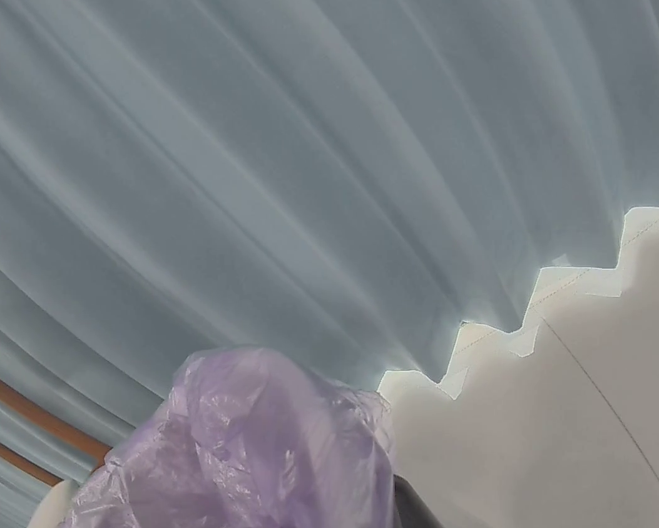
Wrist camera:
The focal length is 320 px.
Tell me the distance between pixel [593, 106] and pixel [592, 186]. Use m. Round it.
0.14 metres

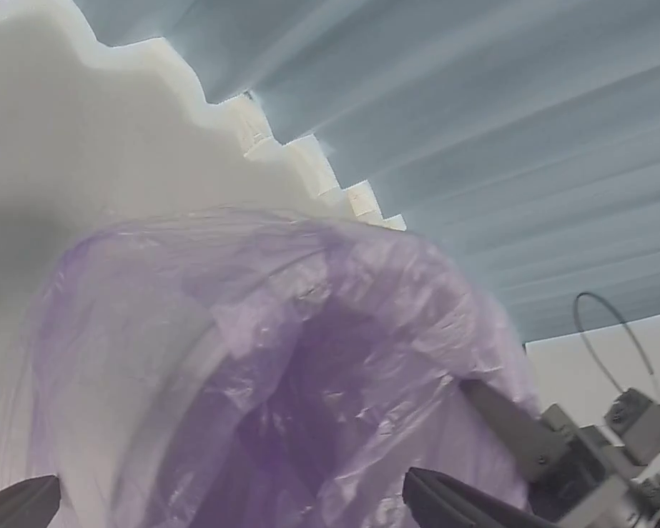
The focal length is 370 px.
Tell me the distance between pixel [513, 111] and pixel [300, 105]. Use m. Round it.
0.40 metres

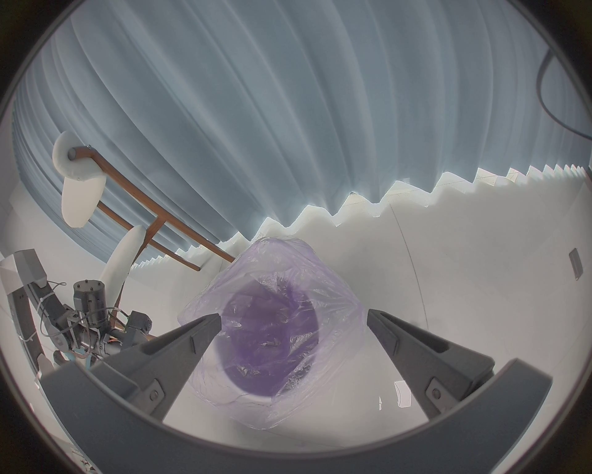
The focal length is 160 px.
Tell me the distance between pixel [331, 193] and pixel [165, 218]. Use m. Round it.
0.55 metres

